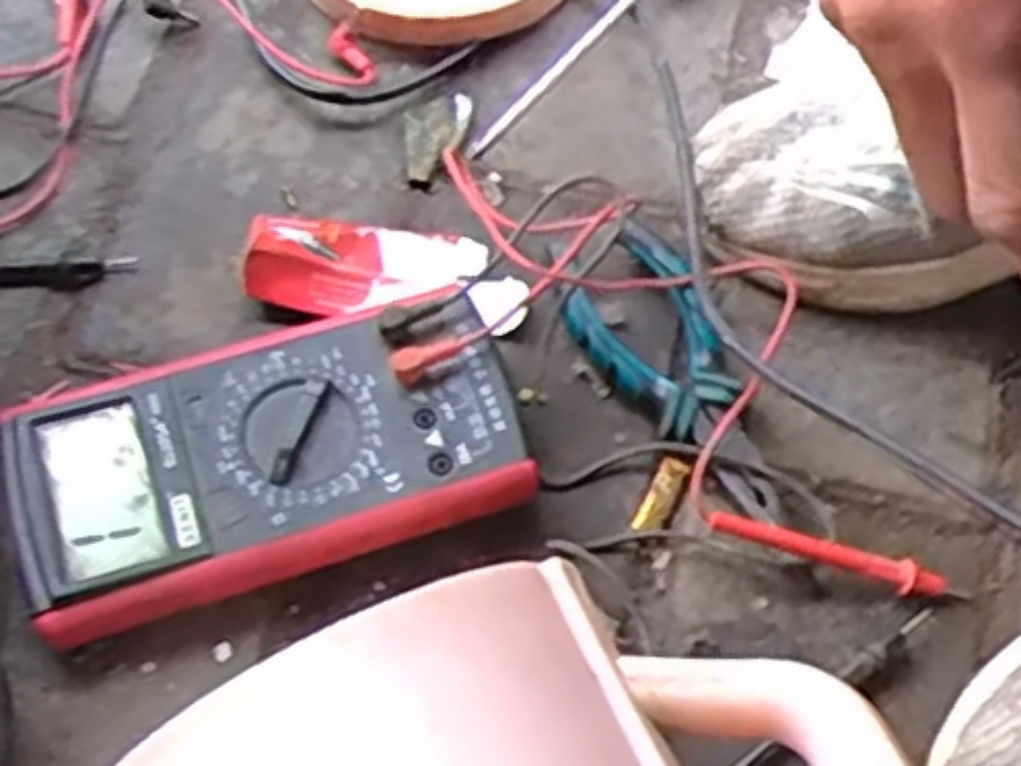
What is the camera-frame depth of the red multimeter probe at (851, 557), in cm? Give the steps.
Opposite edges: (709, 512), (965, 597)
Real size parallel to the image plane: about 9.7 cm
Apparent size = sqrt((965 - 709)^2 + (597 - 512)^2) = 270 px
Focal length: about 1280 px
Distance = focal length * real size / apparent size = 1280 * 9.7 / 270 = 46.0 cm
